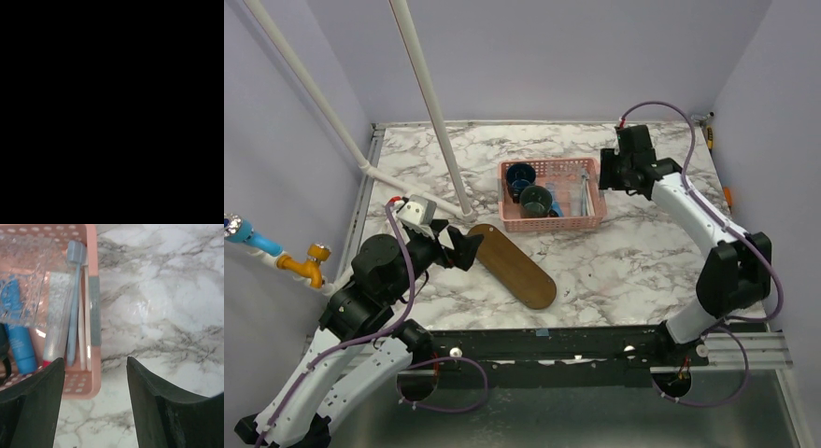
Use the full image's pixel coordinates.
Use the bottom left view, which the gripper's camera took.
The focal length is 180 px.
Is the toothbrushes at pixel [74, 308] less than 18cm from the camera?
no
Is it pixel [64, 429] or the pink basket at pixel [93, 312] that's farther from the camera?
pixel [64, 429]
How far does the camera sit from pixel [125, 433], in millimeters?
313
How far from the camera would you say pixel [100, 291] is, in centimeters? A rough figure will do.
29
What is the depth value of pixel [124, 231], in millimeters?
276
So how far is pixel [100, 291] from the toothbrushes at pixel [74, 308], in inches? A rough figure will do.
2
